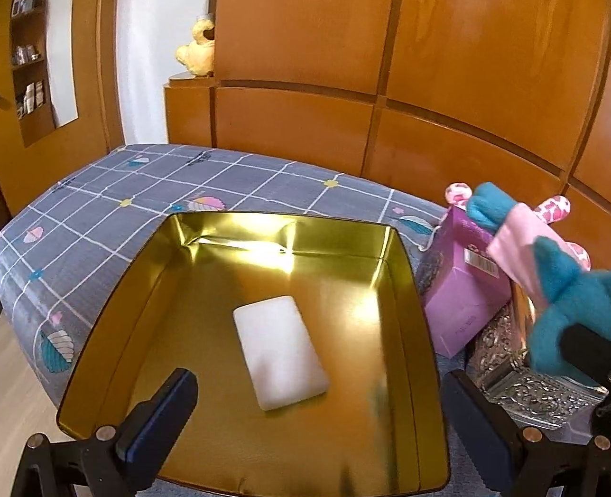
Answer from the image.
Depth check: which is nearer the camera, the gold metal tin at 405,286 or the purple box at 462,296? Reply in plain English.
The purple box is nearer the lens.
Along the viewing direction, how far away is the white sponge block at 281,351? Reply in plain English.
22.6 centimeters from the camera.
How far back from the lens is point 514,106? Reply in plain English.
I'd estimate 36.4 centimeters.
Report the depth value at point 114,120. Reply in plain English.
I'd say 145.9 centimeters.
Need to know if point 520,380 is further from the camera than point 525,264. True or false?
True.
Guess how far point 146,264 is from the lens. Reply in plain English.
It's about 28.8 centimeters away.
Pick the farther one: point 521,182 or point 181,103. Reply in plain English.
The more distant is point 181,103.
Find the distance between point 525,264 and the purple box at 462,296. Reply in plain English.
Around 8.1 centimeters.
